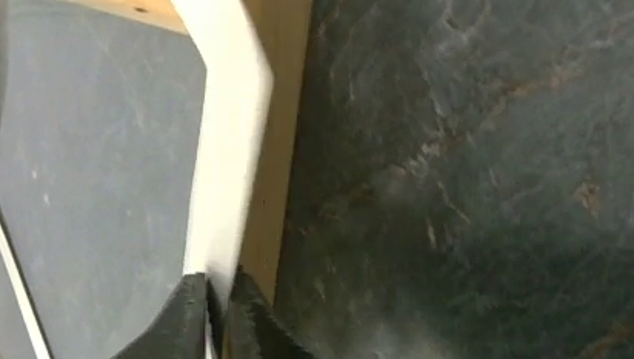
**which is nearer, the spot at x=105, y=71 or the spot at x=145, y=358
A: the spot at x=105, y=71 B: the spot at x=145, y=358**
B: the spot at x=145, y=358

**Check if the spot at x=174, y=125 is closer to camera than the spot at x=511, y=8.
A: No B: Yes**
A: No

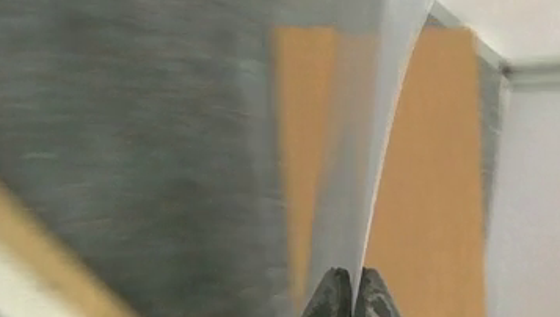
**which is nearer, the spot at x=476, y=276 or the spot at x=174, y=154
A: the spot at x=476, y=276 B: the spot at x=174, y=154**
B: the spot at x=174, y=154

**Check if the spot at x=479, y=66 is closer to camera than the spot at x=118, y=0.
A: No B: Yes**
A: No

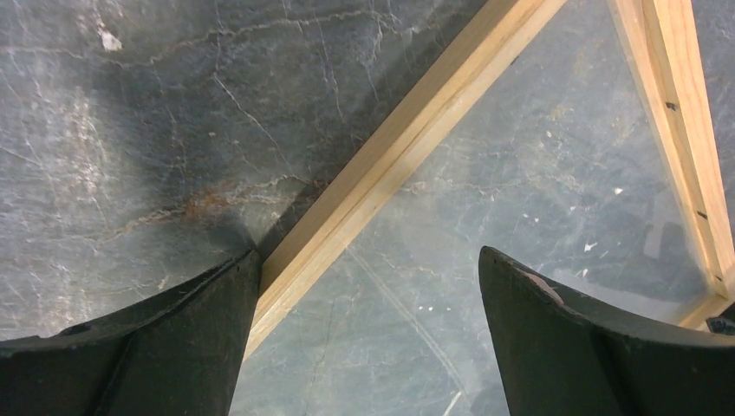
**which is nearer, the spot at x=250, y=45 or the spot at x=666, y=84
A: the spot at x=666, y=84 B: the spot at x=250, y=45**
B: the spot at x=250, y=45

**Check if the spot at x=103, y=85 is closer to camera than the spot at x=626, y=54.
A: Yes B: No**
A: Yes

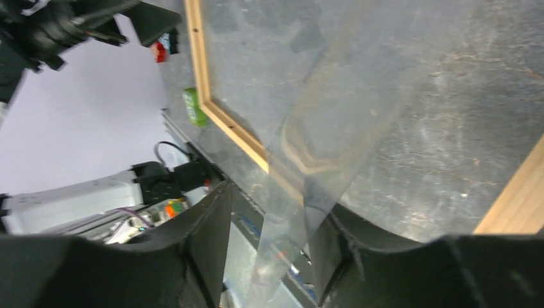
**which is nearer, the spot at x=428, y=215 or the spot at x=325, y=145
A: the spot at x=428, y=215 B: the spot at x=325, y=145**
A: the spot at x=428, y=215

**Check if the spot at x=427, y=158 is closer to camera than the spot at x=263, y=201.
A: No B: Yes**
B: Yes

